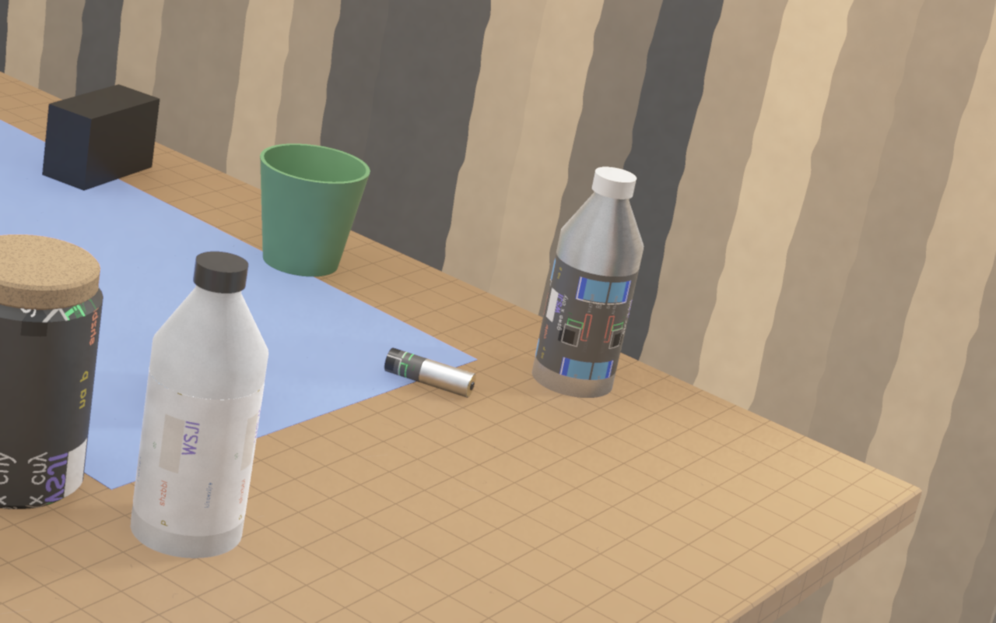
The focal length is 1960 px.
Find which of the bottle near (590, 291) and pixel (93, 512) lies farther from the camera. bottle near (590, 291)
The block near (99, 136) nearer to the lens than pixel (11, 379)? No
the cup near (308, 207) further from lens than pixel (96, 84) No
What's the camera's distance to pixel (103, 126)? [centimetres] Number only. 164
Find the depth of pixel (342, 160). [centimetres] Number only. 159
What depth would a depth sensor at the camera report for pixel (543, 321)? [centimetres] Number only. 145
